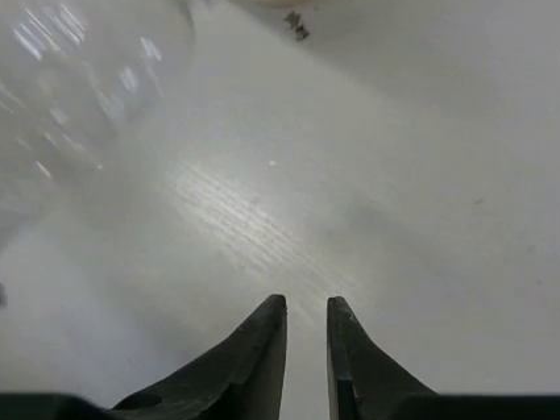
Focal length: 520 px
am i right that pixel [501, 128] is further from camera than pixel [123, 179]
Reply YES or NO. NO
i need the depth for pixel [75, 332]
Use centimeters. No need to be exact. Roughly 39 centimeters from the viewpoint.
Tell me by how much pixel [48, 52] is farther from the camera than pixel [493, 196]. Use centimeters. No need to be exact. About 14 centimeters.
